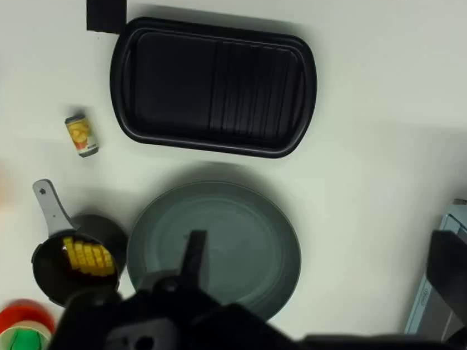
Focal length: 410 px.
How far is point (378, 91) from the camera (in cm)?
52.9
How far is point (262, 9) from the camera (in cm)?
49.9
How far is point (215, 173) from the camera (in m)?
0.57
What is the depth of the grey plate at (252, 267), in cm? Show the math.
True span ~ 23.7 cm
Opposite edges: (136, 224), (300, 263)
Span in the image = sqrt((300 - 136)**2 + (263 - 224)**2) = 169 px
Distance from the camera = focal length * true span / span in the image = 410 * 23.7 / 169 = 57.5 cm
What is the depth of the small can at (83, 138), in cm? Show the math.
True span ~ 5.4 cm
Opposite edges: (73, 115), (90, 154)
Span in the image = sqrt((90 - 73)**2 + (154 - 115)**2) = 43 px
Distance from the camera = focal length * true span / span in the image = 410 * 5.4 / 43 = 51.5 cm
